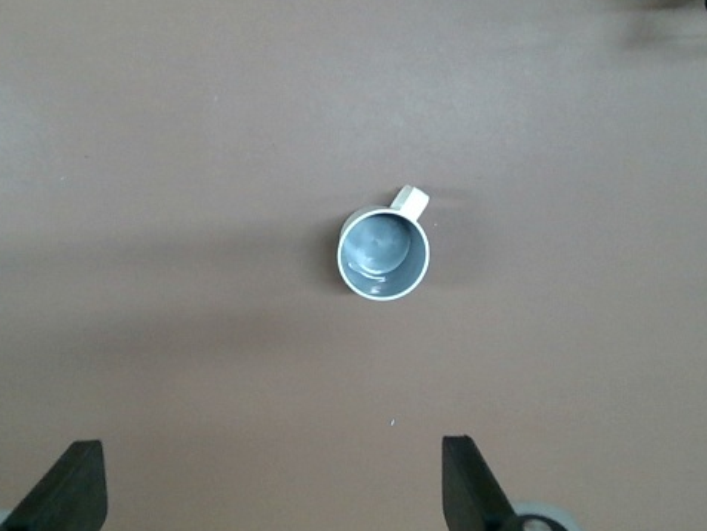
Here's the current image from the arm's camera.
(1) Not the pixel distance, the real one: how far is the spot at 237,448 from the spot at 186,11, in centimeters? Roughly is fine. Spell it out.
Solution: Forty-eight centimetres.
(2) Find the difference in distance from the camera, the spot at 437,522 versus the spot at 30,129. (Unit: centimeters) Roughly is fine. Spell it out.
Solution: Nine centimetres.
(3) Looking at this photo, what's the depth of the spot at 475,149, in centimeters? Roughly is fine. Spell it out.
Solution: Sixty-one centimetres.
